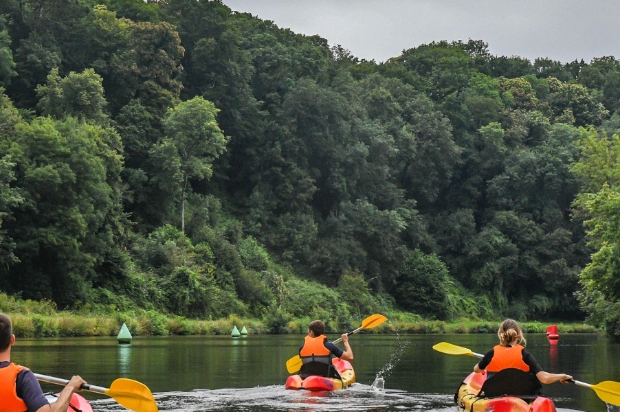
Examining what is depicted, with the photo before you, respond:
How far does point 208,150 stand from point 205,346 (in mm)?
26960

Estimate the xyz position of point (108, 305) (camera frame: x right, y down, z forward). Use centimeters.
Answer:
(-1014, 498, 4934)

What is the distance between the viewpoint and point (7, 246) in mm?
44898

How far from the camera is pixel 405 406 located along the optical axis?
13.0 m

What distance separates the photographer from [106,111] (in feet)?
196

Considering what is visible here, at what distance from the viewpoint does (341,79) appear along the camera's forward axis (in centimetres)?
7424

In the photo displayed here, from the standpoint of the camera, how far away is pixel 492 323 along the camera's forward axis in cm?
7082

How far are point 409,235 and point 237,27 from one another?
20.2 meters

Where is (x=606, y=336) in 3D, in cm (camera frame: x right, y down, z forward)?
(1452, 640, 4914)

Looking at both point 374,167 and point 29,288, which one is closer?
point 29,288

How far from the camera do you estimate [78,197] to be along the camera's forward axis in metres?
47.4

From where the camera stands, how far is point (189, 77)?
67627mm

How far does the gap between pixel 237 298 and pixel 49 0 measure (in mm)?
22720

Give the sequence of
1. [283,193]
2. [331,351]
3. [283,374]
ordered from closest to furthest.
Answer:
1. [331,351]
2. [283,374]
3. [283,193]

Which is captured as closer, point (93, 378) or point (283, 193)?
point (93, 378)

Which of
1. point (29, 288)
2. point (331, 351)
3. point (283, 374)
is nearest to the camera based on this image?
point (331, 351)

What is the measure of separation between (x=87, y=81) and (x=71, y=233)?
1124 cm

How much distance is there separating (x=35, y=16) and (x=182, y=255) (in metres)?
19.4

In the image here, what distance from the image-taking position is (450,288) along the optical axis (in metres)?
75.3

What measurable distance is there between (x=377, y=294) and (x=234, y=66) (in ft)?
61.9

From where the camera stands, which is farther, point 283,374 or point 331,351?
point 283,374

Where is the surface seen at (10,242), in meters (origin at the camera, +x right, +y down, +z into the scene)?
(-13.68, 1.64, 44.82)

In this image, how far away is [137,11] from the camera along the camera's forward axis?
223 feet
